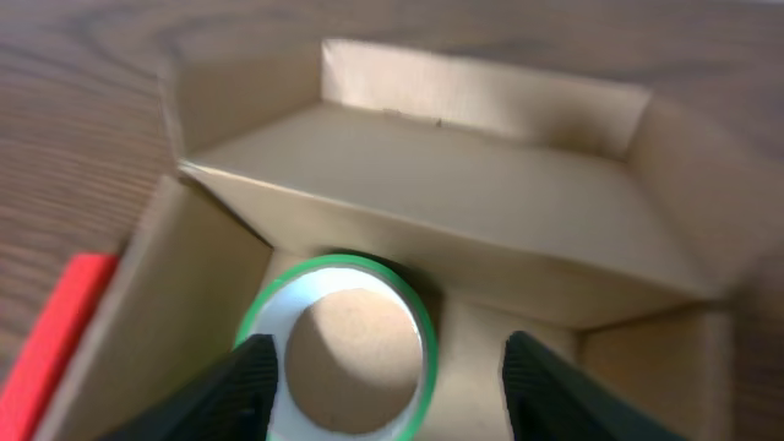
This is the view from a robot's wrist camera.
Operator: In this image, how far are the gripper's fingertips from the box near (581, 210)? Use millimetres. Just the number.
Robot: 115
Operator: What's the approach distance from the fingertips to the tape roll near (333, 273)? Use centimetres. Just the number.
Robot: 10.0
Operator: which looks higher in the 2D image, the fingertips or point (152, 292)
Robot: point (152, 292)
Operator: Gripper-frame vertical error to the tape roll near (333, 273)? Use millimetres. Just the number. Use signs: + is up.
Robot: -38
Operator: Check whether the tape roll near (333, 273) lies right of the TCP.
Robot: no
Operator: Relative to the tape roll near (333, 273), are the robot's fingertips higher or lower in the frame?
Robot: lower
